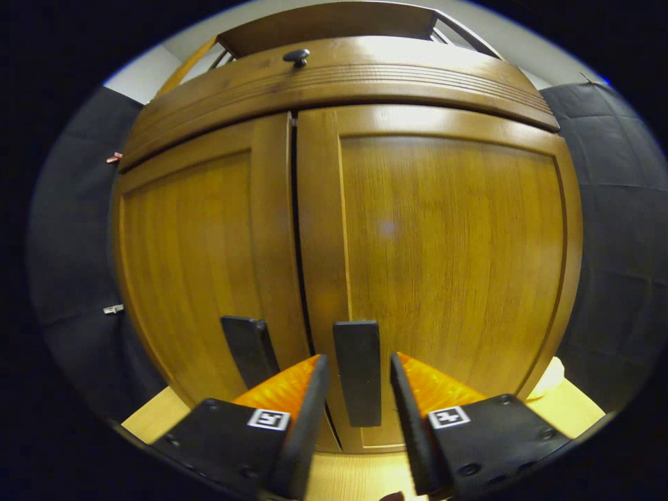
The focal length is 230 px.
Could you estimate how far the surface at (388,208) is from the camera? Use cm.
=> 14.9 centimeters
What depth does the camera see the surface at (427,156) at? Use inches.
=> 5.5 inches
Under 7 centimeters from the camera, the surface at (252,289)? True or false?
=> False
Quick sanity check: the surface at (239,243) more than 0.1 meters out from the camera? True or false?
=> True
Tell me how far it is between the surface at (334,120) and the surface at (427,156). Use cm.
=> 7.8 centimeters
